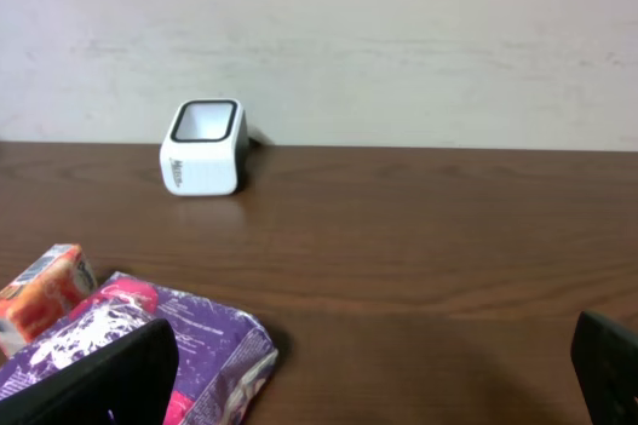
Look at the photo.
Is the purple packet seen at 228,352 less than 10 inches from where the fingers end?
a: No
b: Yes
b

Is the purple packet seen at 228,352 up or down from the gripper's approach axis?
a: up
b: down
b

